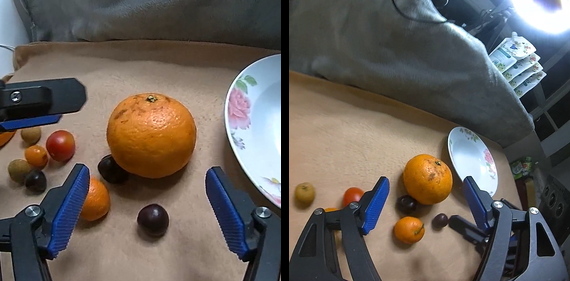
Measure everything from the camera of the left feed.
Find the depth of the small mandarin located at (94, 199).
14.9 cm

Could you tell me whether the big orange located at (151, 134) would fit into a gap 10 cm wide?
Yes

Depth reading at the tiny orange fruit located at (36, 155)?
20.9 cm

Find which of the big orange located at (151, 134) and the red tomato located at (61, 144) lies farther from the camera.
The red tomato

